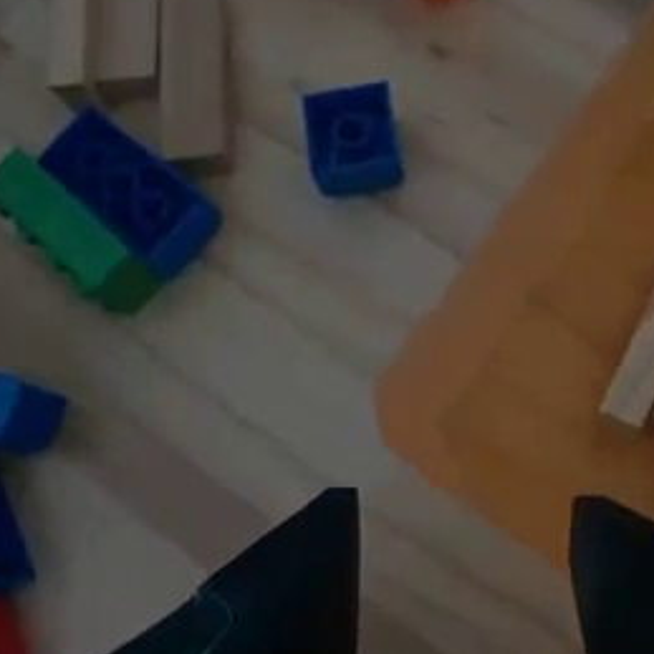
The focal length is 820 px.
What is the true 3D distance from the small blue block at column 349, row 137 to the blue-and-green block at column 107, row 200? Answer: Estimated: 4 in.
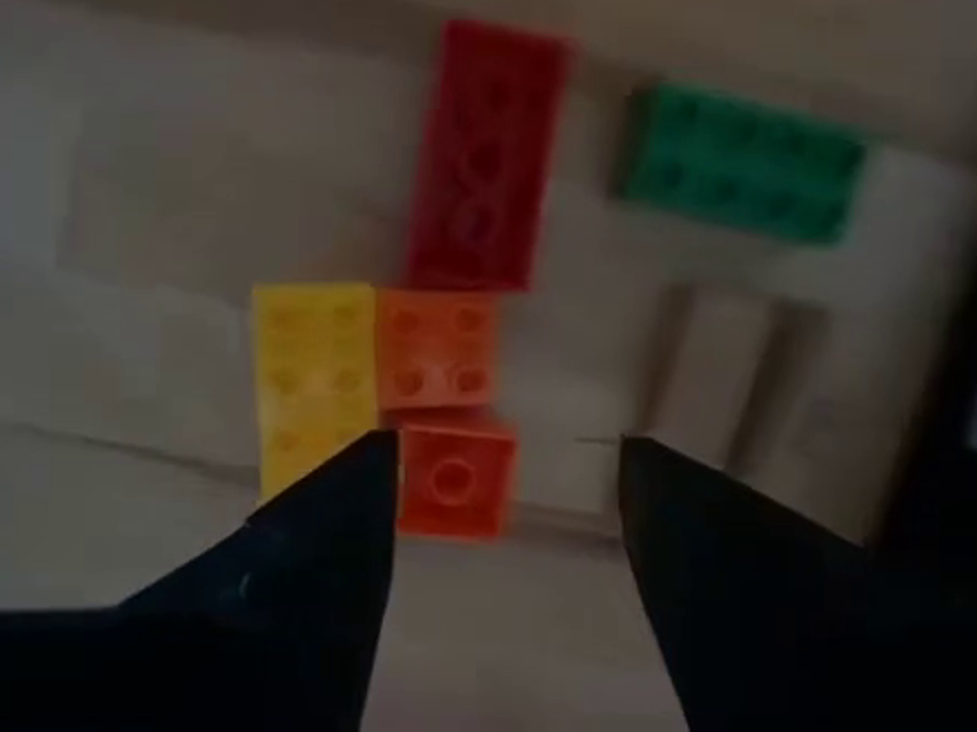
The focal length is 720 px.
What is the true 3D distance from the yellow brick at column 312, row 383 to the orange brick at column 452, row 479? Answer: Estimated: 2 in.
